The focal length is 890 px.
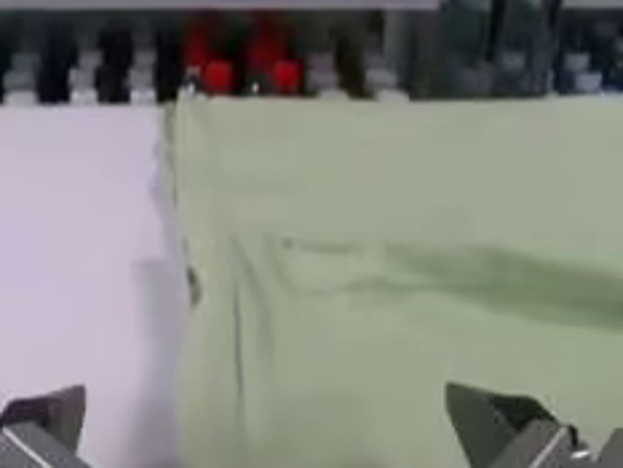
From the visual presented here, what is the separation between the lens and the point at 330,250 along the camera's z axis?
0.339m

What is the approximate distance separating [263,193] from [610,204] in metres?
0.147

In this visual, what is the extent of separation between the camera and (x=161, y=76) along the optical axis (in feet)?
3.499

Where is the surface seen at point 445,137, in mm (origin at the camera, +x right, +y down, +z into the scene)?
(63, -46, 430)

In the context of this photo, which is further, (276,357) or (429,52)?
(429,52)

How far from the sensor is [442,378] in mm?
286

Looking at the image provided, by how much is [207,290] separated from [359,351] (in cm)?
5.9

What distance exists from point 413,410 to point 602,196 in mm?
169

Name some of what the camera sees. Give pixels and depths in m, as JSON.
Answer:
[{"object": "clothes", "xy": [618, 300], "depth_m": 0.329}]

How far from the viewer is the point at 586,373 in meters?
0.293

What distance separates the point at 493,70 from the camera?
0.929 metres

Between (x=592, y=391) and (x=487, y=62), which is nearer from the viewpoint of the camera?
(x=592, y=391)

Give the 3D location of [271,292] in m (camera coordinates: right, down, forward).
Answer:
(-0.015, 0.020, 0.313)

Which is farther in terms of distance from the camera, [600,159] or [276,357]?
[600,159]

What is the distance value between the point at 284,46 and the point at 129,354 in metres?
0.917

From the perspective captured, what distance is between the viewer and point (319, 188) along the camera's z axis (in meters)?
0.379

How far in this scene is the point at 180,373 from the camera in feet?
0.903

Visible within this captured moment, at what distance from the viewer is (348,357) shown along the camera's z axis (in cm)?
29.0
